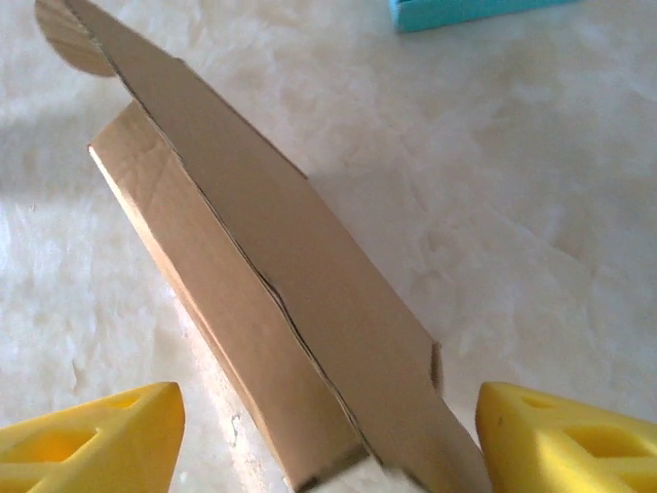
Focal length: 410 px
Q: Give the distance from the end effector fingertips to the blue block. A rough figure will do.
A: 284 mm.
